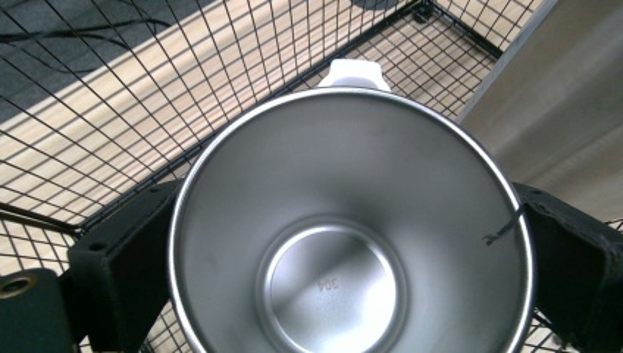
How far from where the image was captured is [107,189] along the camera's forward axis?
8.69 inches

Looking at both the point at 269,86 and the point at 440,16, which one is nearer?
the point at 269,86

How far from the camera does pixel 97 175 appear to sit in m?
0.225

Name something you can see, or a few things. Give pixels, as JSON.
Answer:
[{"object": "short dark thread", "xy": [503, 228]}, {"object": "round stainless-steel cup", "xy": [346, 236]}]

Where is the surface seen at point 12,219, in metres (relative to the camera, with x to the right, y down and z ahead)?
(-0.157, 0.023, 0.166)

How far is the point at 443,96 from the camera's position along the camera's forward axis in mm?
237

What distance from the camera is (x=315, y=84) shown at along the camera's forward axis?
0.804ft

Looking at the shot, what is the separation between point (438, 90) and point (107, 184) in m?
0.249

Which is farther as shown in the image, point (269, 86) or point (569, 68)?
point (269, 86)

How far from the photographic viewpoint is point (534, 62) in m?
0.107

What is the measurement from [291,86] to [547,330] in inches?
8.76

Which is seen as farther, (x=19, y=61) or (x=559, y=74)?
(x=19, y=61)

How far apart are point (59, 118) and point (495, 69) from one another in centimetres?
29.5

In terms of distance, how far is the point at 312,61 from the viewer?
0.253m

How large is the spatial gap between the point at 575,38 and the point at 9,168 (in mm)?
328

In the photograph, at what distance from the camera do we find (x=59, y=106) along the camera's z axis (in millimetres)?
249

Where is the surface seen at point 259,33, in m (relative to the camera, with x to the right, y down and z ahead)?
(-0.044, -0.121, 0.268)

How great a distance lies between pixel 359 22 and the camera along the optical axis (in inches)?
10.57
